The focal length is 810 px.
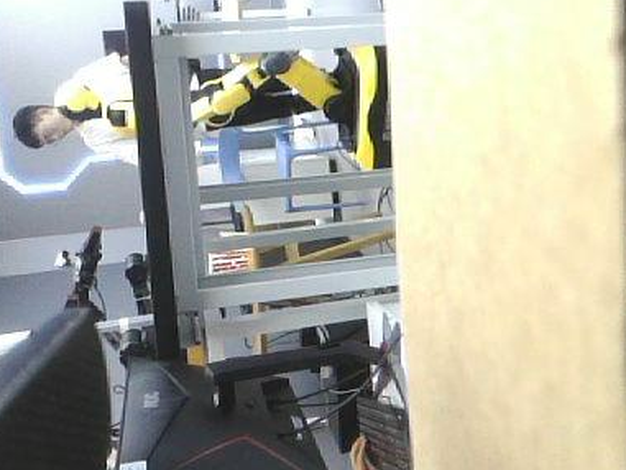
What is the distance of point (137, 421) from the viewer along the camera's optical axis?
1.670 m

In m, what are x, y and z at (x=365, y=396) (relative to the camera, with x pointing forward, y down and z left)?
(1.667, 0.320, -0.106)

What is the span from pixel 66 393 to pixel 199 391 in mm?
1685

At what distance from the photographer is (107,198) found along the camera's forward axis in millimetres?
6035

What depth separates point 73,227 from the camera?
19.925ft

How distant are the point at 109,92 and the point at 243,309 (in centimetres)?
169.2

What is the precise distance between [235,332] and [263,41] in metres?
0.736

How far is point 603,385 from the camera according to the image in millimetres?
109

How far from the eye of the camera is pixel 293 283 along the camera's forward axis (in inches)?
81.37

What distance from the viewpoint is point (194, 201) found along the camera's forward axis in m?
1.932

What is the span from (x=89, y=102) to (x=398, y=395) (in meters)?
2.449

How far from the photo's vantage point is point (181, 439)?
1590 mm

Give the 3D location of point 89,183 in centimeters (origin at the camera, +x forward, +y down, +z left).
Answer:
(596.8, -38.2, 161.3)

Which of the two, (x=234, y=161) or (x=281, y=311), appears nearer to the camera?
(x=281, y=311)

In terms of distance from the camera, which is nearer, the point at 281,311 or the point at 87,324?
the point at 87,324

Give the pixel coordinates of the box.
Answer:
(521, 186)

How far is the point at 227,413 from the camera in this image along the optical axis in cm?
166.7

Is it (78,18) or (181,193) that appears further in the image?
(78,18)
